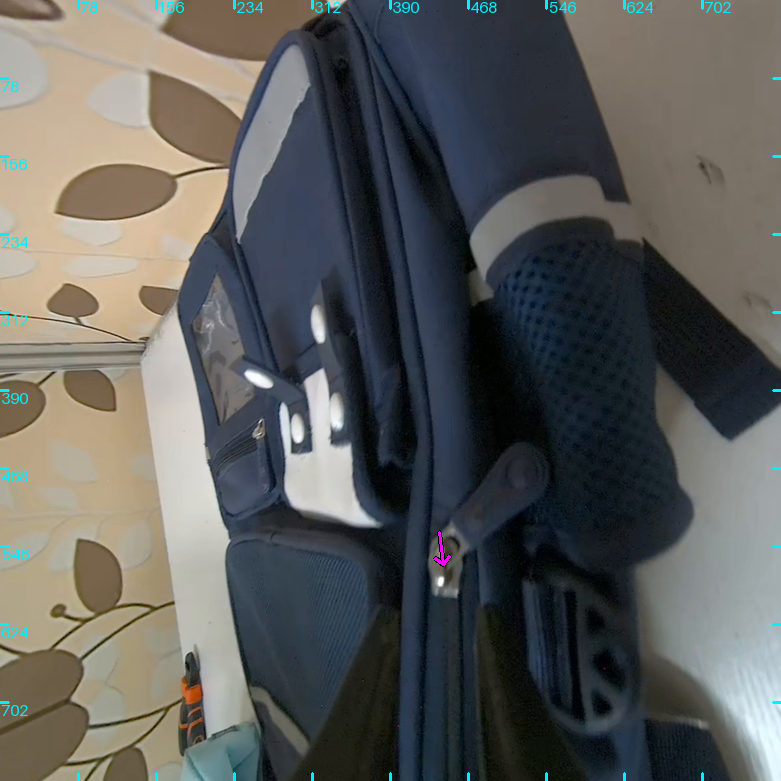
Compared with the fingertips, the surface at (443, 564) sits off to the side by 0.4 cm right.
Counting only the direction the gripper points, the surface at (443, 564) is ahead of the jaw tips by 2.0 cm.
